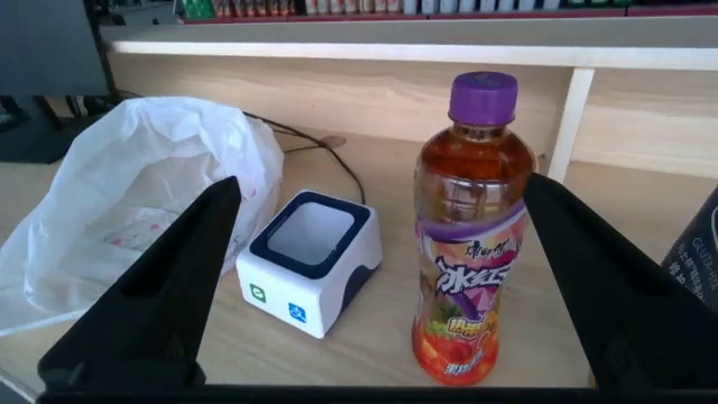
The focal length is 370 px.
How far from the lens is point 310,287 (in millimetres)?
290

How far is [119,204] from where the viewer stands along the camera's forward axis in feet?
1.65

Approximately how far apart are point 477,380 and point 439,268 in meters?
0.12

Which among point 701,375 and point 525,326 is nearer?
point 701,375

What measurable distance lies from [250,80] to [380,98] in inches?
10.10

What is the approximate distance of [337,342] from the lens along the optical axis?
1.038 feet

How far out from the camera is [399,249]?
0.40 meters

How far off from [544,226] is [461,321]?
134mm

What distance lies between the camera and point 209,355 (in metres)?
0.32

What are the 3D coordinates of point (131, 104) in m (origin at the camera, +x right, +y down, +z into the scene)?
(-0.304, -0.134, 0.498)

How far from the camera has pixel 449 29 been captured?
43.7 cm

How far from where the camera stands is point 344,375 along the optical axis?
0.29 m

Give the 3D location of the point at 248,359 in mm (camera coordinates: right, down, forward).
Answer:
(-91, 132, 312)

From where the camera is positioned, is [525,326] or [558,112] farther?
[558,112]

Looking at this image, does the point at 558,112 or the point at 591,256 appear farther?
the point at 558,112

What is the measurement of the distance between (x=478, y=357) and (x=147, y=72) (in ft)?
2.73

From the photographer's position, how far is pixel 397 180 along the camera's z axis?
20.11 inches

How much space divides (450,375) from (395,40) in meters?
0.35

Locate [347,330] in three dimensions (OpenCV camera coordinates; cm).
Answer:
(-0.8, 11.2, 32.5)

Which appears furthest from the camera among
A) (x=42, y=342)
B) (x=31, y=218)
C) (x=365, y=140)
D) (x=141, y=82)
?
(x=141, y=82)

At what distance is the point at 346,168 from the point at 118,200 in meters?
0.32

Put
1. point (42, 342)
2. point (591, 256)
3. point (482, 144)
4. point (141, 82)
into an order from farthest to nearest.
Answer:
point (141, 82), point (42, 342), point (482, 144), point (591, 256)

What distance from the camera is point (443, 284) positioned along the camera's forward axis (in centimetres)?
21.2
